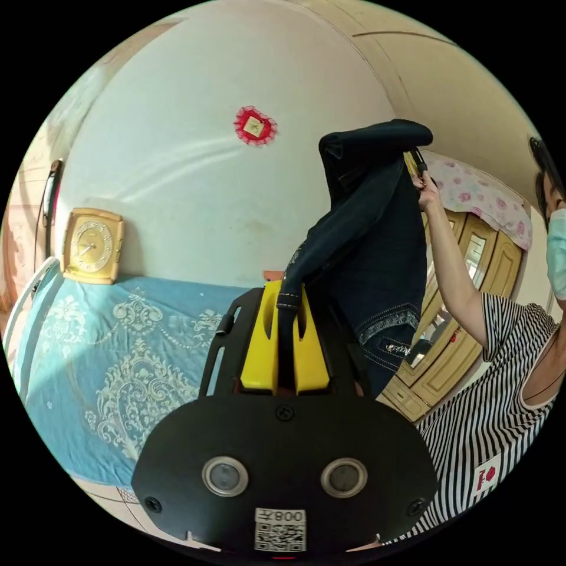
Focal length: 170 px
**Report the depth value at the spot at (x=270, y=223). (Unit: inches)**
about 48.3 in

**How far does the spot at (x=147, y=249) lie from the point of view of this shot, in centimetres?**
about 81.0 cm

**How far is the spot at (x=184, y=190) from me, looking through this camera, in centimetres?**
about 76.9 cm

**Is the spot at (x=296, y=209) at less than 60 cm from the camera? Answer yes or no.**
no

